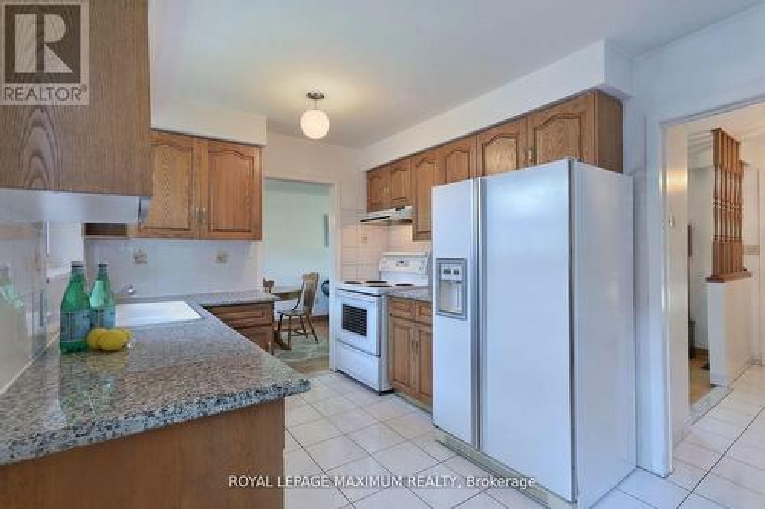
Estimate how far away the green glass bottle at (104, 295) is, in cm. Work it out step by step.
Edges: (99, 263), (106, 328)
True size ≈ 23.5 cm
Size in pixels = √((106 - 99)² + (328 - 263)²) = 65 px
Focal length ≈ 380 px
Depth = focal length × true size / size in pixels = 380 × 23.5 / 65 = 137.4 cm
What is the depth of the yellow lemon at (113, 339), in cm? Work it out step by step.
Edges: (98, 339), (130, 339)
True size ≈ 9.9 cm
Size in pixels = 130 - 98 = 32 px
Depth = focal length × true size / size in pixels = 380 × 9.9 / 32 = 117.6 cm
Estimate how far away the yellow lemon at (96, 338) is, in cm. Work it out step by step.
Edges: (99, 327), (91, 349)
True size ≈ 7.3 cm
Size in pixels = √((99 - 91)² + (349 - 327)²) = 23 px
Depth = focal length × true size / size in pixels = 380 × 7.3 / 23 = 120.6 cm
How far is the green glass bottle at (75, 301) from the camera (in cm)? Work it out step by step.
Edges: (76, 261), (74, 352)
True size ≈ 28.7 cm
Size in pixels = √((76 - 74)² + (352 - 261)²) = 91 px
Depth = focal length × true size / size in pixels = 380 × 28.7 / 91 = 119.8 cm
